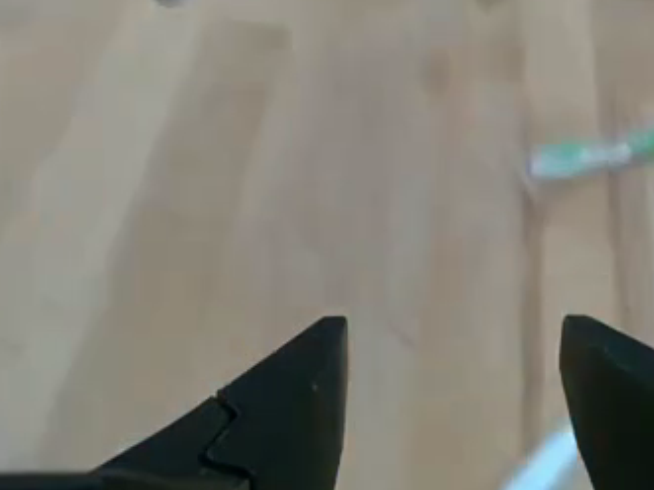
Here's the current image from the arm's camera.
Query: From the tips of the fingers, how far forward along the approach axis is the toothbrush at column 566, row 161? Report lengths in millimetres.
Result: 244 mm forward.
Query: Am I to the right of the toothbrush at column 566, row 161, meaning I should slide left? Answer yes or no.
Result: no
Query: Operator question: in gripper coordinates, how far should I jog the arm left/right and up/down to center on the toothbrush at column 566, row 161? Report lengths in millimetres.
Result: 84 mm right, 31 mm down.
